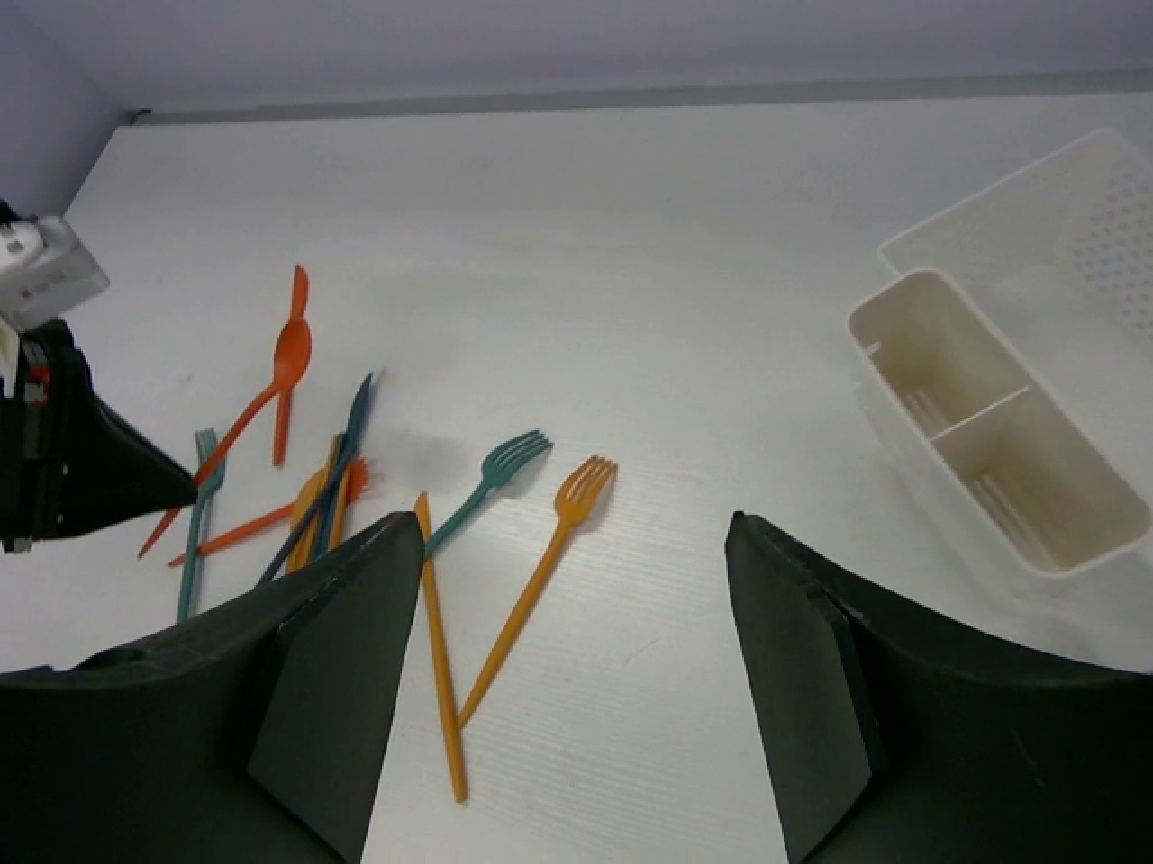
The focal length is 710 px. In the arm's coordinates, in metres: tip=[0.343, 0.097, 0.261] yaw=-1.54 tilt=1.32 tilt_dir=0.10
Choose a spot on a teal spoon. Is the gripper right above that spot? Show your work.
Teal spoon: at (514, 454)
Spot straight below the gripper: (717, 677)
Gap right in the picture ≈ -0.114 m
Gap up in the picture ≈ 0.139 m
Picture right, in the arm's axes = (cos(yaw), sin(yaw)) = (cos(-1.54), sin(-1.54)) = (0.031, -1.000)
Picture up, in the arm's axes = (-sin(yaw), cos(yaw)) = (1.000, 0.031)
Move = gap right × picture right + gap up × picture up = -0.114 × (0.031, -1.000) + 0.139 × (1.000, 0.031) = (0.135, 0.118) m
Goal = tip + move = (0.343, 0.097) + (0.135, 0.118) = (0.478, 0.215) m
Length of the move = √(0.135² + 0.118²) = 0.179 m
Lined up (within 0.02 m)? 0.179 ≥ 0.02, so no
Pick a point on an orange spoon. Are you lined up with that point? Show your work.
Orange spoon: at (294, 346)
Spot straight below the gripper: (717, 677)
Gap right in the picture ≈ -0.280 m
Gap up in the picture ≈ 0.236 m
Picture right, in the arm's axes = (cos(yaw), sin(yaw)) = (cos(-1.54), sin(-1.54)) = (0.031, -1.000)
Picture up, in the arm's axes = (-sin(yaw), cos(yaw)) = (1.000, 0.031)
Move = gap right × picture right + gap up × picture up = -0.280 × (0.031, -1.000) + 0.236 × (1.000, 0.031) = (0.227, 0.287) m
Goal = tip + move = (0.343, 0.097) + (0.227, 0.287) = (0.570, 0.384) m
Length of the move = √(0.227² + 0.287²) = 0.366 m
Lined up (within 0.02 m)? 0.366 ≥ 0.02, so no
